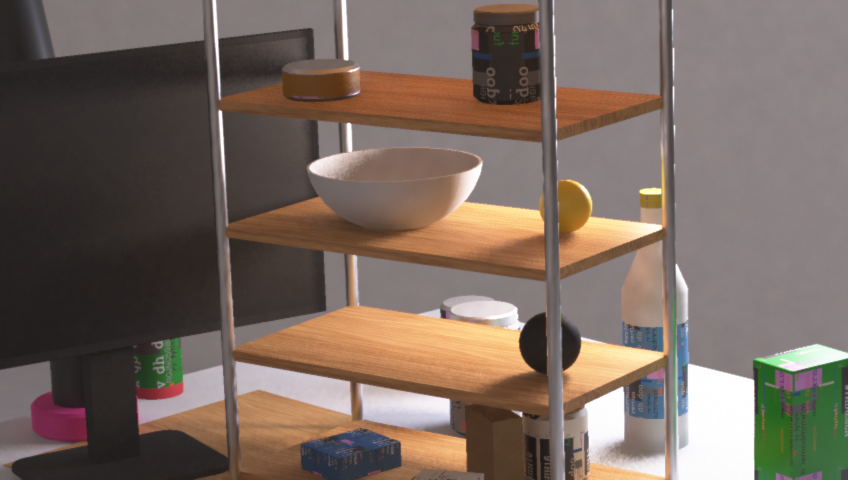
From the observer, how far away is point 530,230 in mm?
2619

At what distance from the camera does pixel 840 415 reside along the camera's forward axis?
259.7 cm

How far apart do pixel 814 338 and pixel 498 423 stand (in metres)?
3.511

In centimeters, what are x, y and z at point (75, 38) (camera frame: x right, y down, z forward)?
(-93.0, -53.8, 647.5)

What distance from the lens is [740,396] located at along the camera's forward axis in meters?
3.016

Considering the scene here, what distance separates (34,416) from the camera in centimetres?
295.0

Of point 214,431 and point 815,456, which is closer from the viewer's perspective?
point 815,456

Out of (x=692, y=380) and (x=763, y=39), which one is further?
(x=763, y=39)

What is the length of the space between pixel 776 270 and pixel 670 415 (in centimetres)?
339.7

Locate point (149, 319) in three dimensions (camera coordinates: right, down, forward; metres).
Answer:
(-0.316, 0.092, 2.796)

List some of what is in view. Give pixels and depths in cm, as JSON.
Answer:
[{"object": "bottle", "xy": [649, 338], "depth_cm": 278.3}, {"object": "ball", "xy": [571, 206], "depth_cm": 257.0}]

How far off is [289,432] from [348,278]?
20.5cm

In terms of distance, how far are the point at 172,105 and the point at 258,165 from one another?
5.27 inches

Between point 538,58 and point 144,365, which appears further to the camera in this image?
point 144,365

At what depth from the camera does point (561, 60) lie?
6.053 m

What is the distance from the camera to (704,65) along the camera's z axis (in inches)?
233.78

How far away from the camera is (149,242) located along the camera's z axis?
9.115 feet

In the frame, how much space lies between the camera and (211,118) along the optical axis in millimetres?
2662
